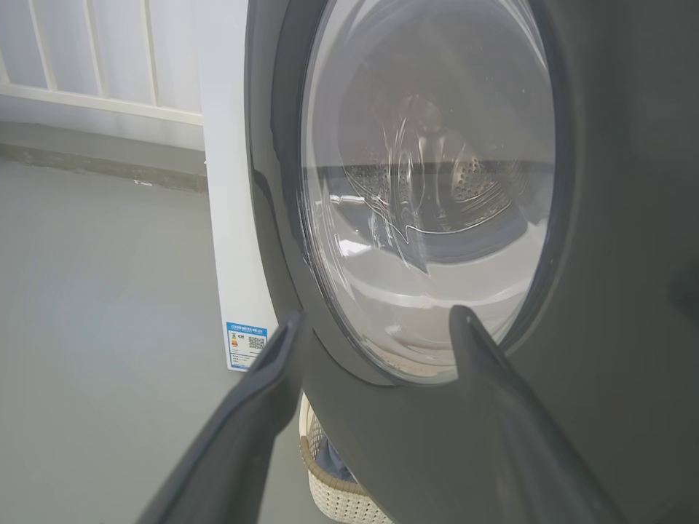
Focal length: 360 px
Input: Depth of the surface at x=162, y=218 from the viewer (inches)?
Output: 42.0 inches
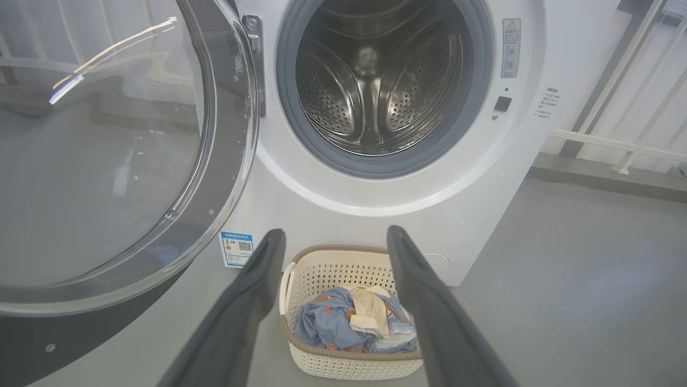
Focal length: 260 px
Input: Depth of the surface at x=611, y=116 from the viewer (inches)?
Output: 43.4 inches
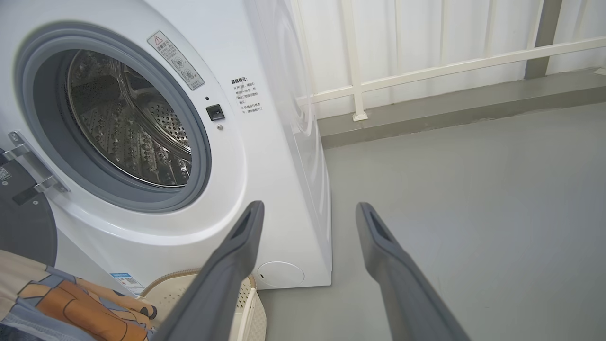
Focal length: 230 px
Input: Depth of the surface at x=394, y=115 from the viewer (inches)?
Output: 42.7 inches
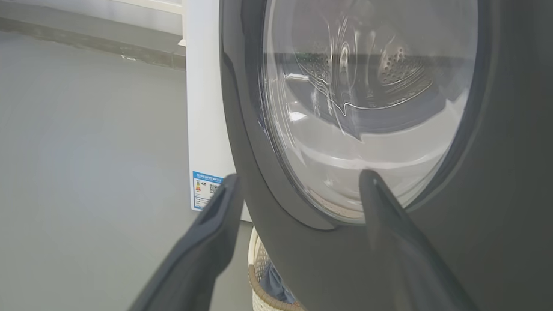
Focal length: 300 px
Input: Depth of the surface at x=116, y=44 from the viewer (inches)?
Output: 45.6 inches
